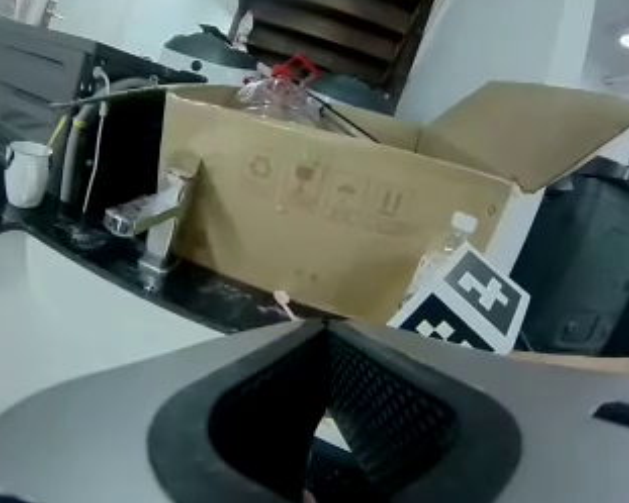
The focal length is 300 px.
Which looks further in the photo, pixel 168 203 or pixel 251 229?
pixel 251 229

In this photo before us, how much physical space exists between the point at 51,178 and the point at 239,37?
1304 millimetres

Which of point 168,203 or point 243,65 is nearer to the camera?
point 168,203

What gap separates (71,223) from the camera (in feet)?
1.439

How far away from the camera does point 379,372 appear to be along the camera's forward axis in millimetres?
81

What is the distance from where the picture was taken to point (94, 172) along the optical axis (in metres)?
0.643

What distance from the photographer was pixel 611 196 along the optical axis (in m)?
0.634

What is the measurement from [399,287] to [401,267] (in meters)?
0.036

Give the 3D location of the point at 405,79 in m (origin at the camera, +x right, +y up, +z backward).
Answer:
(0.746, 1.374, -2.130)

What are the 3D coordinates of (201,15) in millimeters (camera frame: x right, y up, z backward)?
(-1568, 2984, -3070)

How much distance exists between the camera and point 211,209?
0.449 metres

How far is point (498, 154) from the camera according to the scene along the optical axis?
1.543ft

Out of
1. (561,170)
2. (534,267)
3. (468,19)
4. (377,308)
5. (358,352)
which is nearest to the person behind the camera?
(358,352)

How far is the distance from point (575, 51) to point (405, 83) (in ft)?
6.247

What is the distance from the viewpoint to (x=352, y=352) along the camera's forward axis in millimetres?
94

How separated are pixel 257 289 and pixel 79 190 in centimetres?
54.1

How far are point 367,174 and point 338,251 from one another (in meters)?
0.122

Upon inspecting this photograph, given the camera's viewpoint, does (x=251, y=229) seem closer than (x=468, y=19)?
Yes

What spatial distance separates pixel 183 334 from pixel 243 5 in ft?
8.133

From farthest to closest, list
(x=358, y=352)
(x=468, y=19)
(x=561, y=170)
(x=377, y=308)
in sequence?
(x=468, y=19), (x=377, y=308), (x=561, y=170), (x=358, y=352)

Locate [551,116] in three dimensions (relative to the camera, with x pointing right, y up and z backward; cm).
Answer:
(44.0, 22.6, -43.0)

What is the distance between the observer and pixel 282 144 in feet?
1.248

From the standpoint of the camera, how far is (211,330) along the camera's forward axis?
39.8 centimetres
